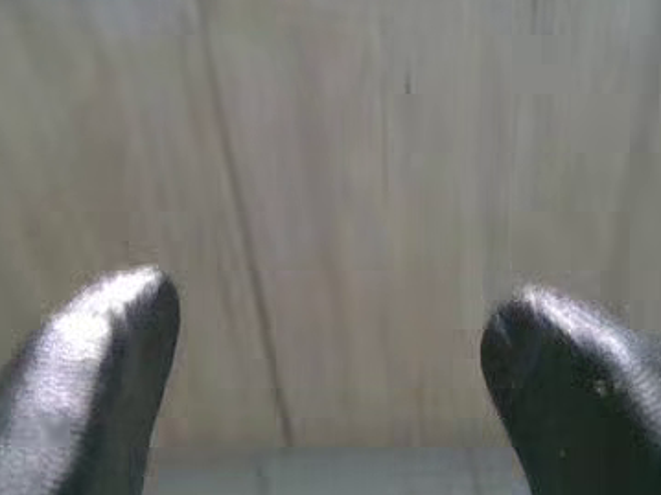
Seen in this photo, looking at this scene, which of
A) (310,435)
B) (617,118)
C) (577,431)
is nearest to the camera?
(577,431)

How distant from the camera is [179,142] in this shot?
0.69m

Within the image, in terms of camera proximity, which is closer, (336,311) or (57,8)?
(57,8)

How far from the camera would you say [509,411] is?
0.333 ft

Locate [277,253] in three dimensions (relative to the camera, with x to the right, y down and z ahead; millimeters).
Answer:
(-56, 5, 779)

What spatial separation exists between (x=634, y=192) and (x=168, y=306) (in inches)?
28.44

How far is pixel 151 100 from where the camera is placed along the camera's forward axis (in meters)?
0.67

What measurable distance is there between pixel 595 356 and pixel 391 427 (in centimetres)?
90.6

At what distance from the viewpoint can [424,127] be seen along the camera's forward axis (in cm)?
69.3

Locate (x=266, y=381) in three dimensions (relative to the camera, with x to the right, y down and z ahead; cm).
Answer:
(-7.8, 16.0, 89.9)

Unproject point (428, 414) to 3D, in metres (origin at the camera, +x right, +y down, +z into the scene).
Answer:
(0.120, 0.207, 0.945)

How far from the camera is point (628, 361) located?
3.06 inches

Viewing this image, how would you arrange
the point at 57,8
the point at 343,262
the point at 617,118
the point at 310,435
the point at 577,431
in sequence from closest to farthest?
the point at 577,431, the point at 57,8, the point at 617,118, the point at 343,262, the point at 310,435

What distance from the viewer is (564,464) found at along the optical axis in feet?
0.28

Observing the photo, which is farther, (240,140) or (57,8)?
(240,140)

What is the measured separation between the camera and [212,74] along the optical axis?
65.1cm

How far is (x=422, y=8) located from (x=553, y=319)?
1.876 ft

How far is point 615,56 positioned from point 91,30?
44.8 centimetres

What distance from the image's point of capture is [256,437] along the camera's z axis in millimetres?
962

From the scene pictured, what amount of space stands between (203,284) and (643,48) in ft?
1.57

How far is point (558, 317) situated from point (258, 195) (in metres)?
0.65

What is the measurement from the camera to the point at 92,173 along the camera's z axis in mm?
712

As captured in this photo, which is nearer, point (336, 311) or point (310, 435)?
point (336, 311)
